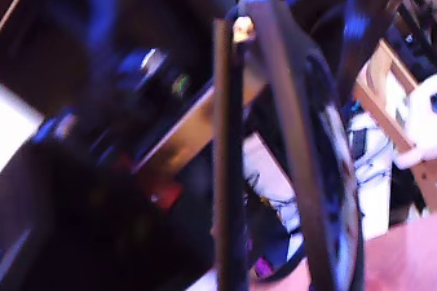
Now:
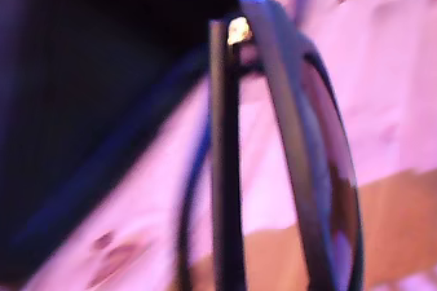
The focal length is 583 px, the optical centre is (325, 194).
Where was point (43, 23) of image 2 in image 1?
moved
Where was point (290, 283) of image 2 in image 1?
out of view
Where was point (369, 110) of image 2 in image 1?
out of view
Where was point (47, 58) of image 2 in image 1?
moved
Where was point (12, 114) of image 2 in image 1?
moved
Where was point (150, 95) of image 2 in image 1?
moved
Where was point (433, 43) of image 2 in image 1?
out of view
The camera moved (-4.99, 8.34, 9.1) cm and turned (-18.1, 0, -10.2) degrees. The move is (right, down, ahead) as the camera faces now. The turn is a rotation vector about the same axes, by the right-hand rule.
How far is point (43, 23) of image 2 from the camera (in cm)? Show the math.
Same point in image 1: it moved, so can't triangulate
Depth by eye ≈ 11.2 cm
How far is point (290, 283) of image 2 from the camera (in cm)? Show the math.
Same point in image 1: out of view, so can't triangulate
Depth by eye ≈ 31.6 cm
